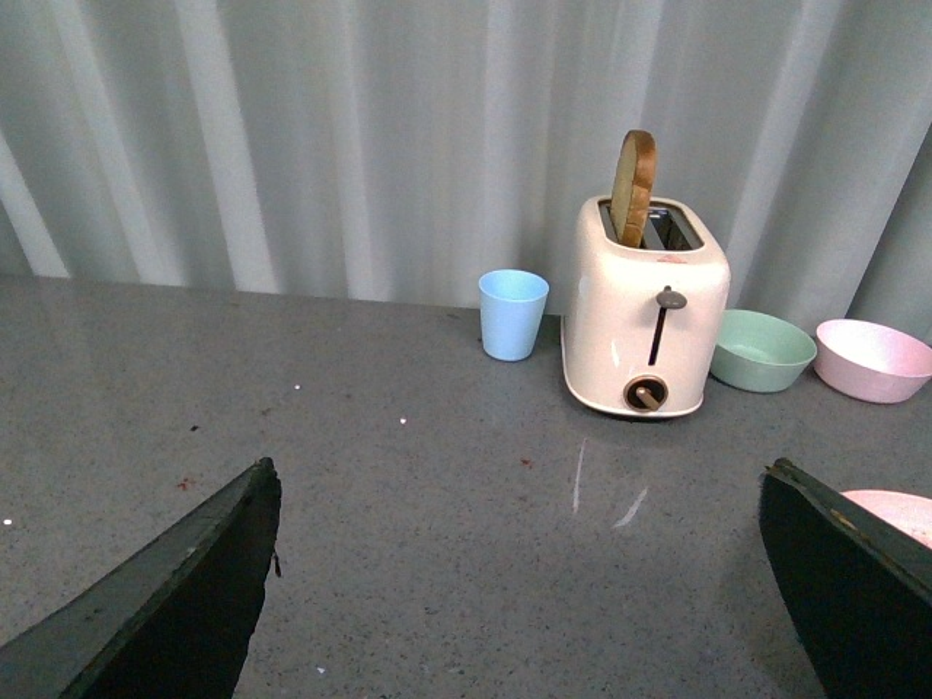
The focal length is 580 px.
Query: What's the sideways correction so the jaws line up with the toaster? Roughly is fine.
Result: Right by 15 centimeters
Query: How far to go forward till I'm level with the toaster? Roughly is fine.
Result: 37 centimeters
